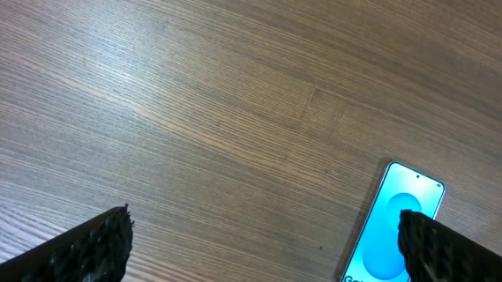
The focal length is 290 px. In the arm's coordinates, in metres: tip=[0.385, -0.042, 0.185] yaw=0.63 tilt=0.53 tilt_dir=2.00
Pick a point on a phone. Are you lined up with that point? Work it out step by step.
Phone: pixel (409, 190)
Spot straight below the gripper: (246, 168)
Error right in the image ≈ 0.174 m
Error up in the image ≈ -0.024 m
Image right, in the arm's axes = (cos(yaw), sin(yaw)) = (cos(0.63), sin(0.63)) = (0.808, 0.589)
Image up, in the arm's axes = (-sin(yaw), cos(yaw)) = (-0.589, 0.808)
Move = error right * image right + error up * image up = 0.174 * (0.808, 0.589) + (-0.024) * (-0.589, 0.808) = (0.155, 0.083) m
Goal = tip + move = (0.385, -0.042) + (0.155, 0.083) = (0.540, 0.041) m
Length of the move = sqrt(0.155^2 + 0.083^2) = 0.176 m
Lined up (within 0.02 m)? 0.176 >= 0.02, so no
